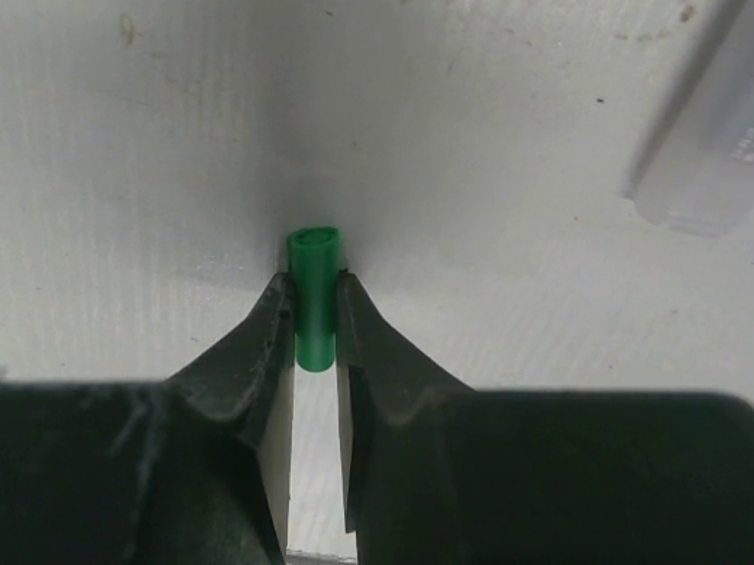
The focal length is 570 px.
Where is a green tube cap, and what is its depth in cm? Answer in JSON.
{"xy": [313, 249], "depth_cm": 13.4}
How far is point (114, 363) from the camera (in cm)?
16.9
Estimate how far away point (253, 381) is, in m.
0.080
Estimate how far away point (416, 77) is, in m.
0.122
